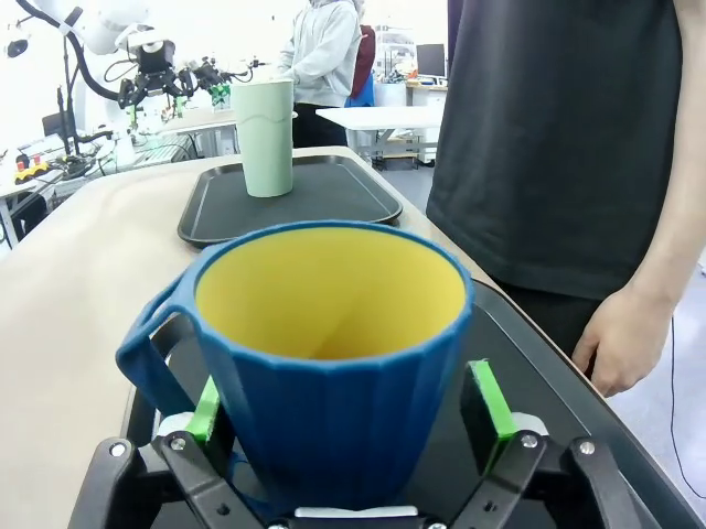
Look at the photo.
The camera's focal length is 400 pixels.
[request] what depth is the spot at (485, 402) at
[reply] The spot at (485, 402) lies at roughly 11.0 centimeters from the camera.
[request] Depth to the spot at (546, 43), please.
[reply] Seen from the camera, the spot at (546, 43) lies at a depth of 26.8 centimeters.
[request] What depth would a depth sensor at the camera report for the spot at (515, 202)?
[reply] Judging by eye, the spot at (515, 202) is 34.1 centimeters from the camera.
